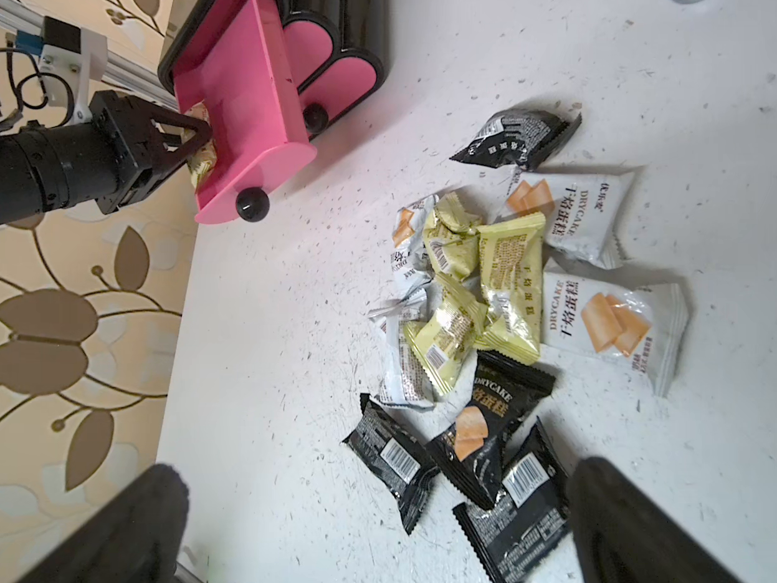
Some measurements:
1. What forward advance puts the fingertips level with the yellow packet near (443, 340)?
around 18.2 cm
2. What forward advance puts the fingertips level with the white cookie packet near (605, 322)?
around 12.5 cm
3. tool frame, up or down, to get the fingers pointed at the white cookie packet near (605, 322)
down
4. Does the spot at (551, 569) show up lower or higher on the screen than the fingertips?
lower
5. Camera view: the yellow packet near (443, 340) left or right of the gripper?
right
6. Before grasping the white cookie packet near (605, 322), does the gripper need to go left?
no
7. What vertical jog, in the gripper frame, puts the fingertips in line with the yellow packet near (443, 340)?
down: 10.0 cm
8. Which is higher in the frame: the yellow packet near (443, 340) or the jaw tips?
the yellow packet near (443, 340)
